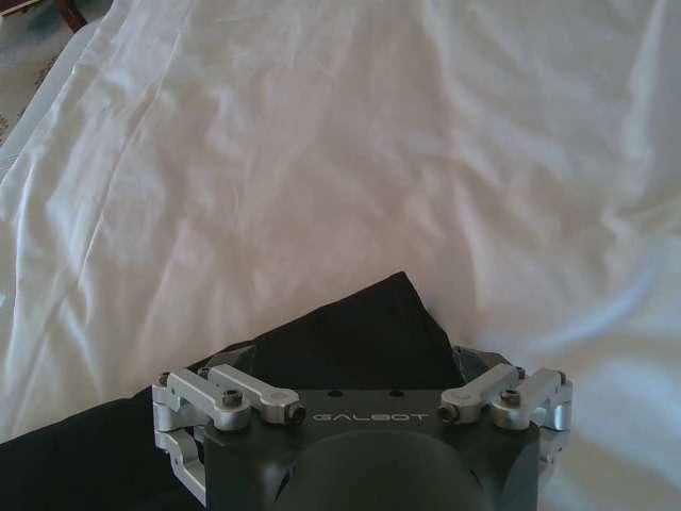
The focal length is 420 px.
does the spot at pixel column 640, row 54 sit closer to the lens than the clothes located at column 362, row 329 does -> No
Find the depth of the spot at pixel column 88, row 359. -> 370 mm
Given 600 mm, is the spot at pixel column 618, row 214 nearer the camera than that? -> Yes
